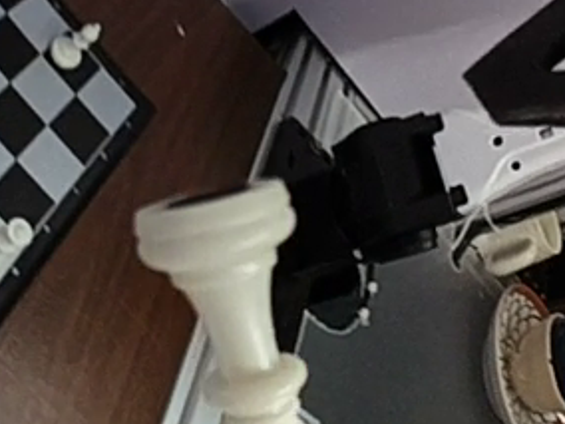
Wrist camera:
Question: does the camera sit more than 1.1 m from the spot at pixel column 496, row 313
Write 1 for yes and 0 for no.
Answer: 0

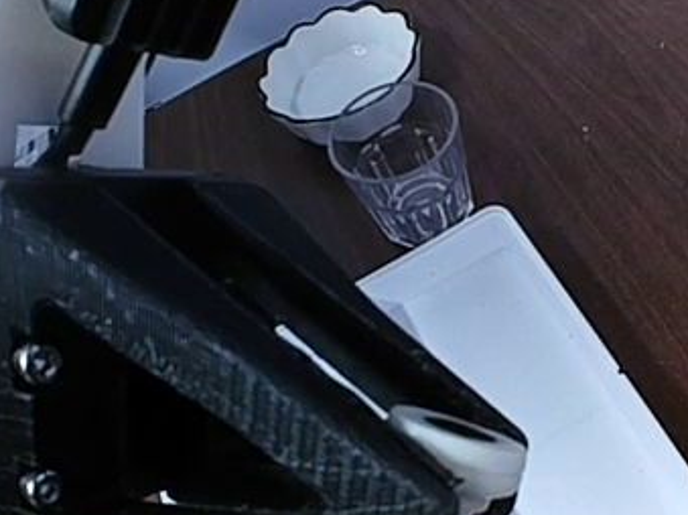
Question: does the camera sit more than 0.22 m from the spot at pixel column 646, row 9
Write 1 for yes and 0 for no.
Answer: 1

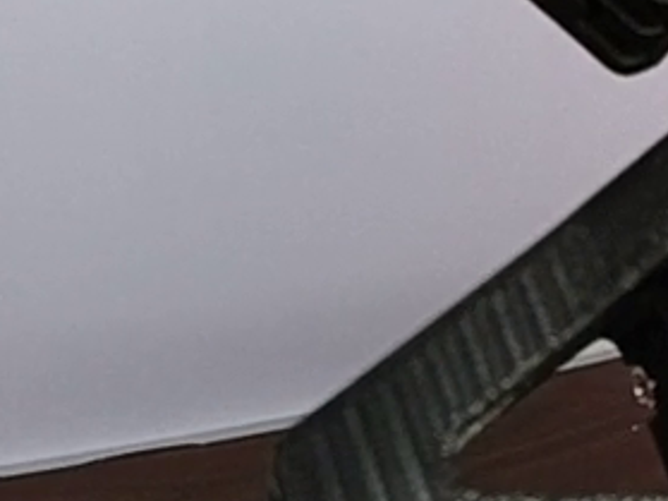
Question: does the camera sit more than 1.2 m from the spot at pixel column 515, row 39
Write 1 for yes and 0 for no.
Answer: 0

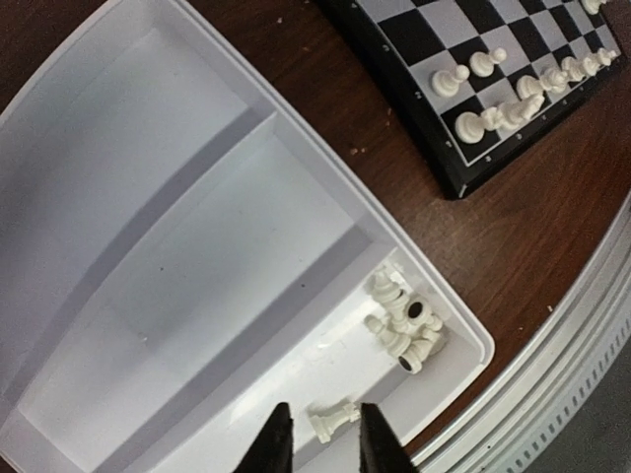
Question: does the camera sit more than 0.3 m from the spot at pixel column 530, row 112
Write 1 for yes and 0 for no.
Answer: 0

